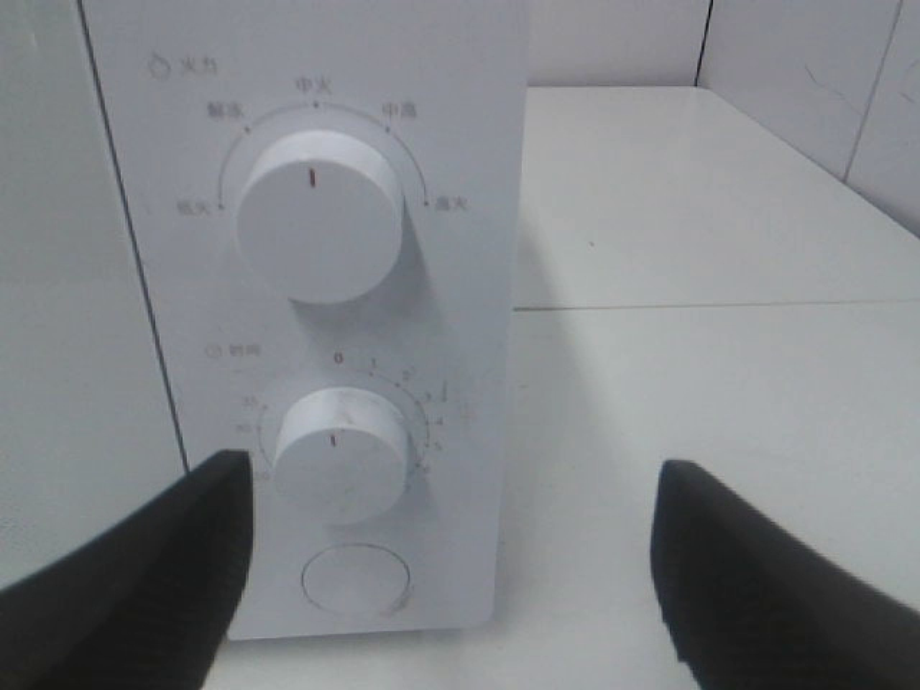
the round button offset left or right of the gripper: 3.2 cm left
forward gripper travel left to the round button: 9.2 cm
Gripper-view vertical move to the round button: down
